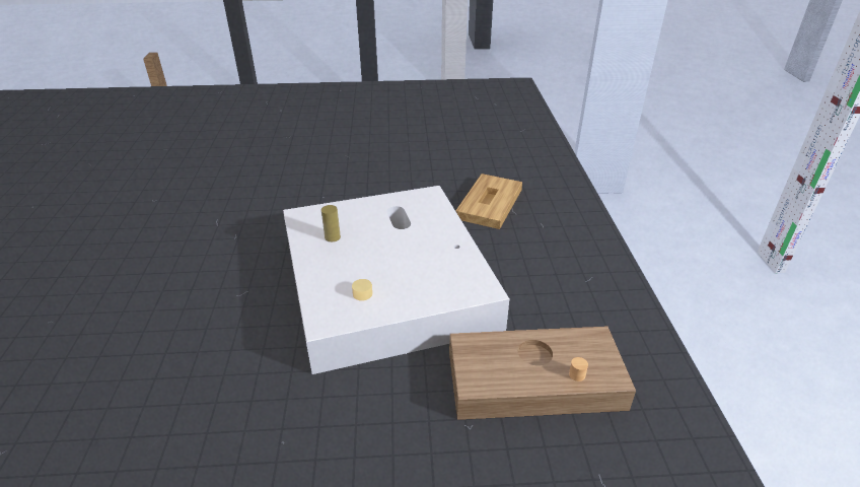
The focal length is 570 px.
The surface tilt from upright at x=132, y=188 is 90 degrees.
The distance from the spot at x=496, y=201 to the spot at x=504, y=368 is 22.9 centimetres.
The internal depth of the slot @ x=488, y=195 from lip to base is 0.8 centimetres.
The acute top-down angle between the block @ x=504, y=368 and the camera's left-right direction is 4 degrees.
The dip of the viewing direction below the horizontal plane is 37 degrees.
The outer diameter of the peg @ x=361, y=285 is 1.5 centimetres.
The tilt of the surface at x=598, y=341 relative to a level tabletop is 0 degrees.
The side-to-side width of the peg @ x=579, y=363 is 1.1 centimetres.
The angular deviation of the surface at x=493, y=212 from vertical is 90 degrees.
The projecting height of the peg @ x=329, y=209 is 2.9 centimetres.
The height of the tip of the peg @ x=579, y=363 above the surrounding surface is 1.1 centimetres.
